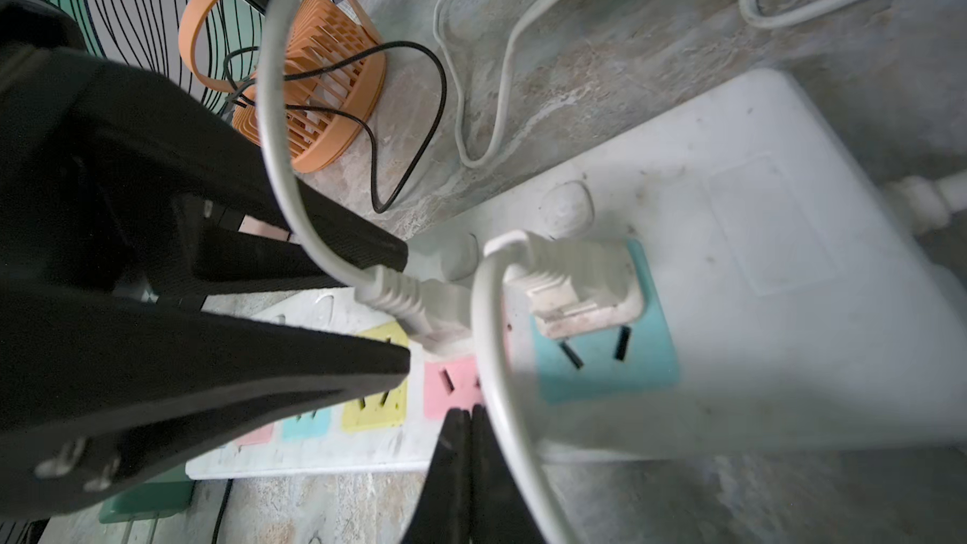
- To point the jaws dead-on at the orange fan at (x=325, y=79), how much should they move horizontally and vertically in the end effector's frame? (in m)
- left: 0.112m, up: 0.053m
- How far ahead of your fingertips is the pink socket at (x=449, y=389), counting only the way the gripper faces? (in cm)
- roughly 1.7cm
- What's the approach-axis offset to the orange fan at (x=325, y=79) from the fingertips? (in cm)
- roughly 23.8cm
